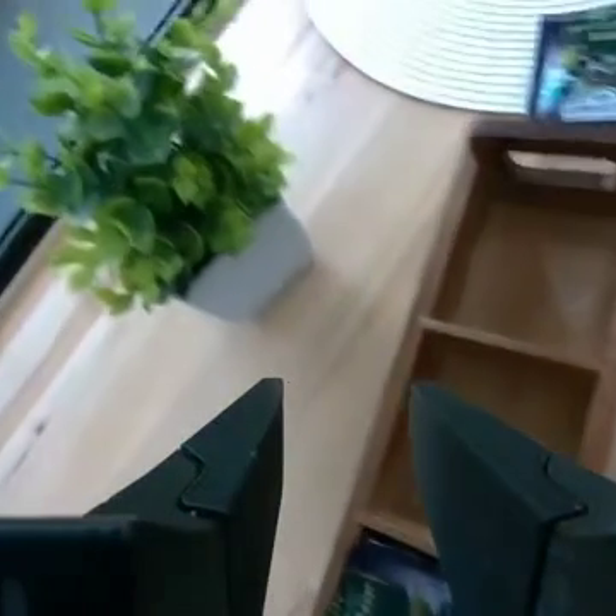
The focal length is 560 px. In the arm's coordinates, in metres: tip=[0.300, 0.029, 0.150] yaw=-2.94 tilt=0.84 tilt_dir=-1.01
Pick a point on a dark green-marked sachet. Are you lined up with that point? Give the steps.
Dark green-marked sachet: at (363, 589)
Going straight down, the gripper lands at: (459, 491)
Error right in the image ≈ -0.034 m
Error up in the image ≈ -0.037 m
Image right, in the arm's axes = (cos(yaw), sin(yaw)) = (cos(-2.94), sin(-2.94)) = (-0.980, -0.200)
Image up, in the arm's axes = (-sin(yaw), cos(yaw)) = (0.200, -0.980)
Move = error right · image right + error up · image up = -0.034 · (-0.980, -0.200) + (-0.037) · (0.200, -0.980) = (0.026, 0.043) m
Goal = tip + move = (0.300, 0.029) + (0.026, 0.043) = (0.326, 0.072) m
Length of the move = √(0.026² + 0.043²) = 0.050 m
Lined up (within 0.02 m)? 0.050 ≥ 0.02, so no
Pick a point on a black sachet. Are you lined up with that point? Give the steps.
Black sachet: at (610, 62)
Going straight down, the gripper lands at: (459, 491)
Error right in the image ≈ 0.097 m
Error up in the image ≈ 0.194 m
Image right, in the arm's axes = (cos(yaw), sin(yaw)) = (cos(-2.94), sin(-2.94)) = (-0.980, -0.200)
Image up, in the arm's axes = (-sin(yaw), cos(yaw)) = (0.200, -0.980)
Move = error right · image right + error up · image up = 0.097 · (-0.980, -0.200) + 0.194 · (0.200, -0.980) = (-0.056, -0.210) m
Goal = tip + move = (0.300, 0.029) + (-0.056, -0.210) = (0.244, -0.181) m
Length of the move = √((-0.056)² + (-0.210)²) = 0.217 m
Lined up (within 0.02 m)? 0.217 ≥ 0.02, so no
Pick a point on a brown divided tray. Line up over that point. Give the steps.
Brown divided tray: at (541, 293)
Going straight down, the gripper lands at: (459, 491)
Error right in the image ≈ 0.046 m
Error up in the image ≈ 0.081 m
Image right, in the arm's axes = (cos(yaw), sin(yaw)) = (cos(-2.94), sin(-2.94)) = (-0.980, -0.200)
Image up, in the arm's axes = (-sin(yaw), cos(yaw)) = (0.200, -0.980)
Move = error right · image right + error up · image up = 0.046 · (-0.980, -0.200) + 0.081 · (0.200, -0.980) = (-0.029, -0.089) m
Goal = tip + move = (0.300, 0.029) + (-0.029, -0.089) = (0.271, -0.060) m
Length of the move = √((-0.029)² + (-0.089)²) = 0.094 m
Lined up already (within 0.02 m)? 0.094 ≥ 0.02, so no
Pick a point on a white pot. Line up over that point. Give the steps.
White pot: at (252, 271)
Going straight down, the gripper lands at: (459, 491)
Error right in the image ≈ -0.080 m
Error up in the image ≈ 0.099 m
Image right, in the arm's axes = (cos(yaw), sin(yaw)) = (cos(-2.94), sin(-2.94)) = (-0.980, -0.200)
Image up, in the arm's axes = (-sin(yaw), cos(yaw)) = (0.200, -0.980)
Move = error right · image right + error up · image up = -0.080 · (-0.980, -0.200) + 0.099 · (0.200, -0.980) = (0.098, -0.081) m
Goal = tip + move = (0.300, 0.029) + (0.098, -0.081) = (0.398, -0.052) m
Length of the move = √(0.098² + (-0.081)²) = 0.127 m
Lined up already (within 0.02 m)? 0.127 ≥ 0.02, so no
